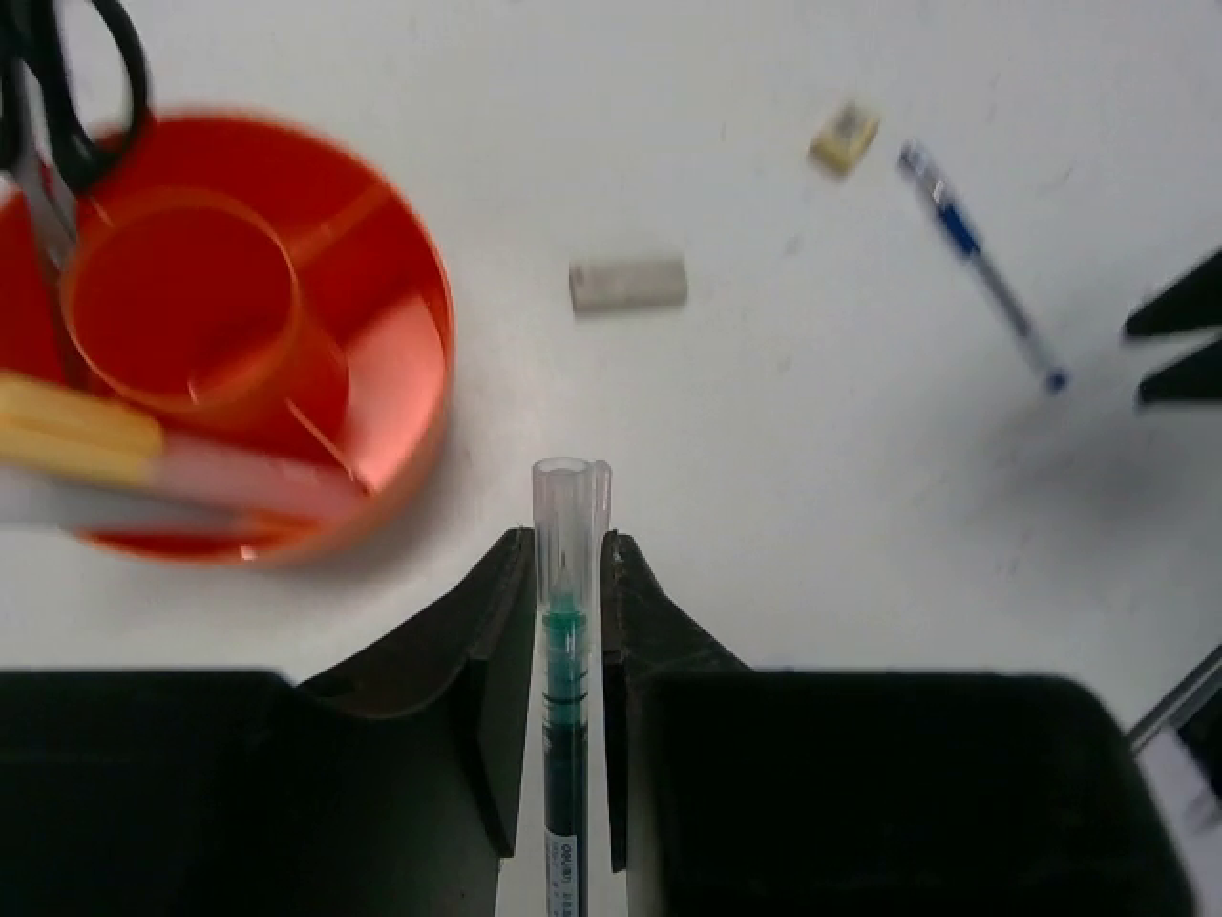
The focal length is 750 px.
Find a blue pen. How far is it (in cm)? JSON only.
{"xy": [913, 161], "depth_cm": 39.7}
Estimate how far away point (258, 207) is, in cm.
27.1
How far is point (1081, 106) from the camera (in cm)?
42.4
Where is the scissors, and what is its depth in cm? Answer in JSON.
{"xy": [31, 46], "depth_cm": 20.6}
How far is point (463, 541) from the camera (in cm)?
32.9
